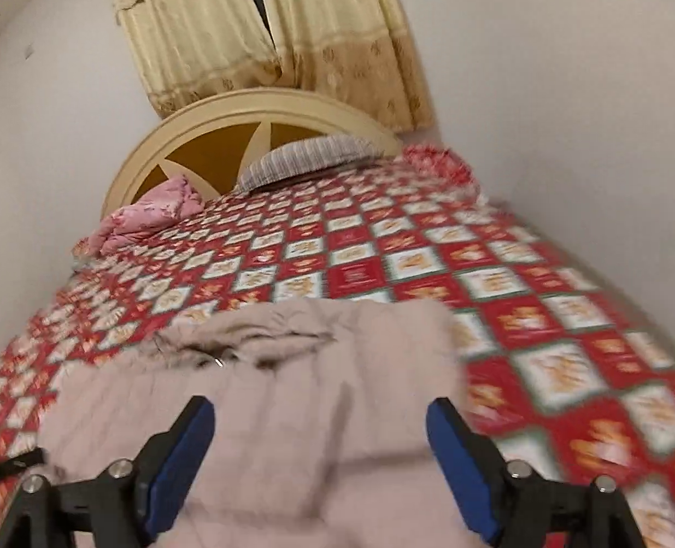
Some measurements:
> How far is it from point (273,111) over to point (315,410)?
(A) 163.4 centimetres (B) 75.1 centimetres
(A)
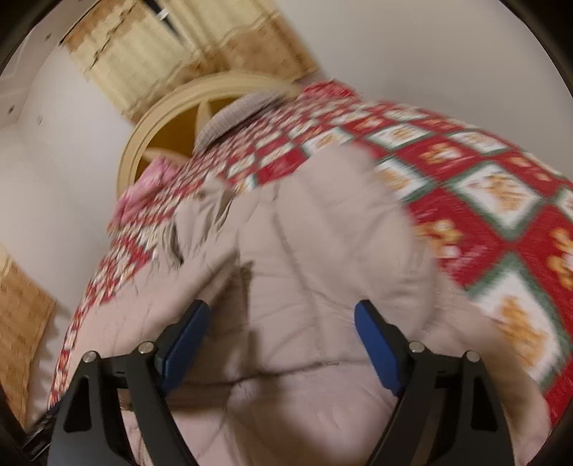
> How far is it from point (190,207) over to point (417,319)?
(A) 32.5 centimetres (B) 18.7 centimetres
(A)
